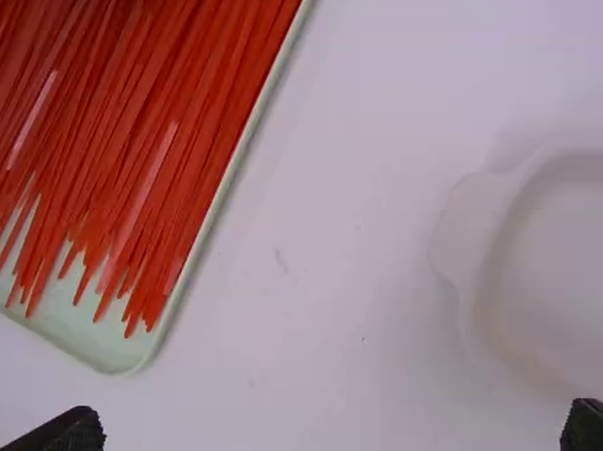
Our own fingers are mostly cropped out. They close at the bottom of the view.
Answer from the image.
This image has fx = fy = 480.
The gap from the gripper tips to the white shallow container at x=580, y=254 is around 0.229 m.
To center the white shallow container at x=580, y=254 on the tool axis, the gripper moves 0.140 m right and 0.047 m down.
